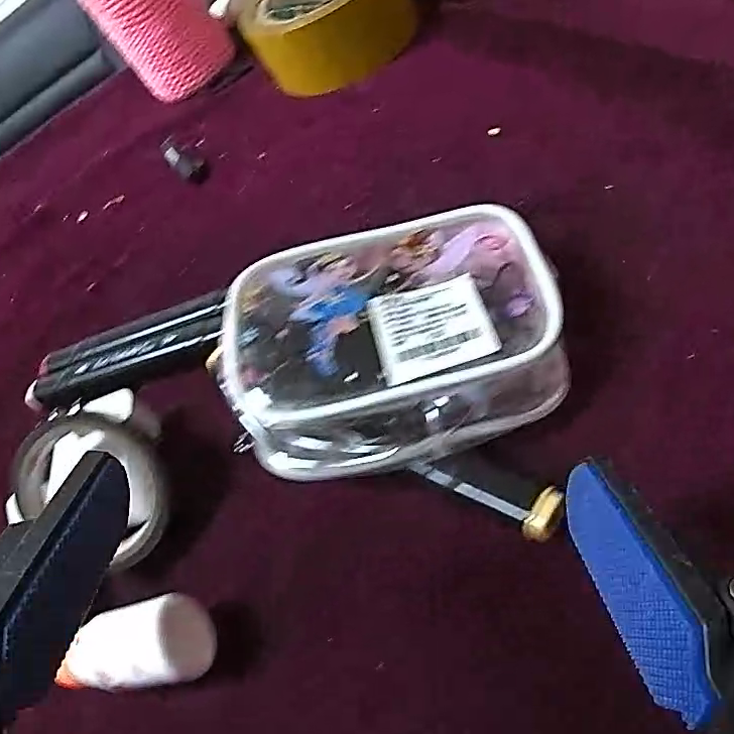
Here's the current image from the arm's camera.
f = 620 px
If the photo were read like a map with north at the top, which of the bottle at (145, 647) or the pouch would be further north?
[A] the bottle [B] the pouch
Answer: B
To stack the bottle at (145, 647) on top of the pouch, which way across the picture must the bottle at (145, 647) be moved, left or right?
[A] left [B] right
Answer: B
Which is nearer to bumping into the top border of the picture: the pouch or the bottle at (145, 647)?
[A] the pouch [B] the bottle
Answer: A
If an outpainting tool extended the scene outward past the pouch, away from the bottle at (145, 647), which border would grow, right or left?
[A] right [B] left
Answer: A
